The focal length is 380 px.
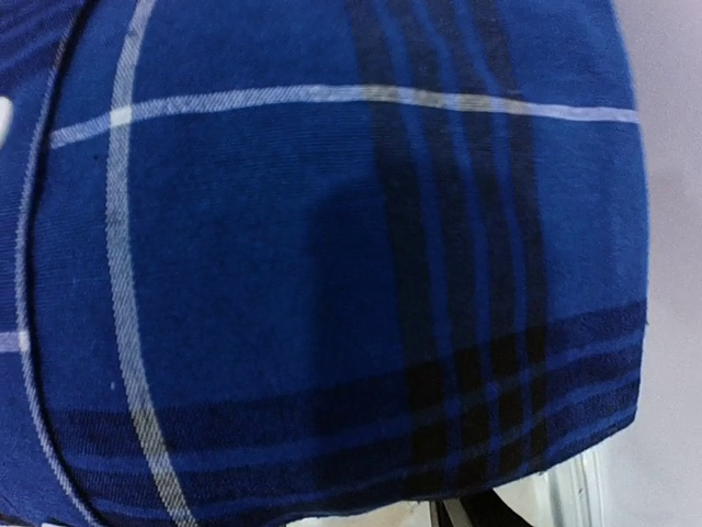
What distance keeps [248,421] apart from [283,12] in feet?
0.296

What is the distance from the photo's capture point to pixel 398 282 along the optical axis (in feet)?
0.250

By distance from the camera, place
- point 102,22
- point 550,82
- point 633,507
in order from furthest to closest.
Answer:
point 633,507 > point 550,82 > point 102,22

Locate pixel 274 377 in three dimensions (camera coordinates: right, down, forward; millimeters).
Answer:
(-15, 22, 68)

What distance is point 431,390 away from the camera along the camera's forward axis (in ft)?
0.247

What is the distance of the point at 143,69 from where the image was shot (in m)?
0.067

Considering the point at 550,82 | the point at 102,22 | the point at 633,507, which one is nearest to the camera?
the point at 102,22

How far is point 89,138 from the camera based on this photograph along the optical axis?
0.212 feet

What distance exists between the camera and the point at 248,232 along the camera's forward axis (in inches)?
2.75

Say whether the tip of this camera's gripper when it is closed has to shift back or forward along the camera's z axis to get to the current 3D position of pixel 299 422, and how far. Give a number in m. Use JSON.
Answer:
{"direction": "back", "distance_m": 0.025}

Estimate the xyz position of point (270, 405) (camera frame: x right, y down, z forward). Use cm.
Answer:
(-1.6, 2.7, 6.7)

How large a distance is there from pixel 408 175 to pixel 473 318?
3.4 cm

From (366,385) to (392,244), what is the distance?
2.9cm

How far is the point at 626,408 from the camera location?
8.5 cm

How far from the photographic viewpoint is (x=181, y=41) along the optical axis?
69 millimetres

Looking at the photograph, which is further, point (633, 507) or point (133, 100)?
point (633, 507)

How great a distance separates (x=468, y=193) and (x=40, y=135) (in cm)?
10.1

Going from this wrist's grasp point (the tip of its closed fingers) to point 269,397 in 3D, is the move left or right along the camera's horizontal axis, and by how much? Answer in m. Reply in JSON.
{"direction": "left", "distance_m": 0.017}

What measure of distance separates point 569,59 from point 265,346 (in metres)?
0.118

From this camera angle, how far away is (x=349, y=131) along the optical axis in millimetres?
76

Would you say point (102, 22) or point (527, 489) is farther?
point (527, 489)

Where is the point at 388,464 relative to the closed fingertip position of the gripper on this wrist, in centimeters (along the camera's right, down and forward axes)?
(0.6, -0.9, -2.1)

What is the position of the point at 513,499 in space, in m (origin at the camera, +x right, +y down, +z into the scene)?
(0.090, 0.132, 0.166)

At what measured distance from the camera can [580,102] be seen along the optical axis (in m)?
0.091

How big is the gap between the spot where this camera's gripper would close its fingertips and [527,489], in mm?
143

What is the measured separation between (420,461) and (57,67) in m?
0.127

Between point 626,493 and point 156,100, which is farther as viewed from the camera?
point 626,493
